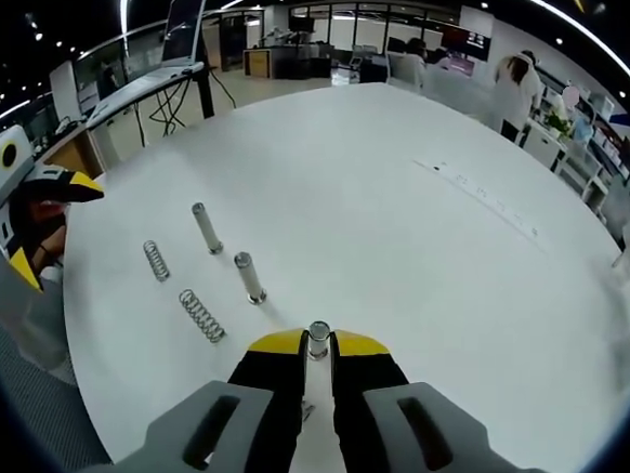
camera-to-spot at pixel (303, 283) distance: 200 mm
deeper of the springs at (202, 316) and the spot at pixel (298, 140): the spot at pixel (298, 140)
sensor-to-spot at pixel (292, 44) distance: 3824 mm
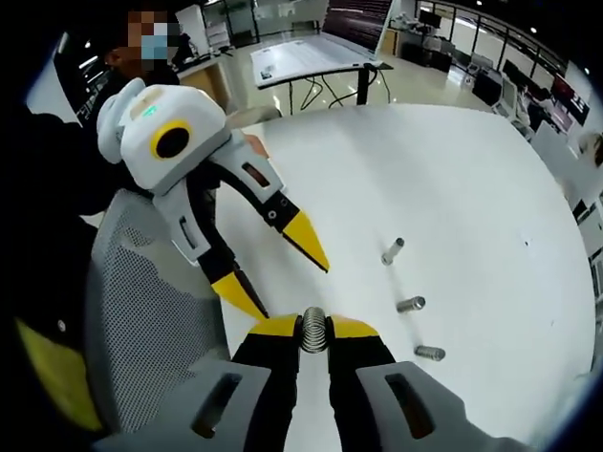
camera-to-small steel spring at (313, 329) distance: 103 mm
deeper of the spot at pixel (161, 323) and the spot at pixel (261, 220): the spot at pixel (261, 220)
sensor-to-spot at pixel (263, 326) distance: 91 mm
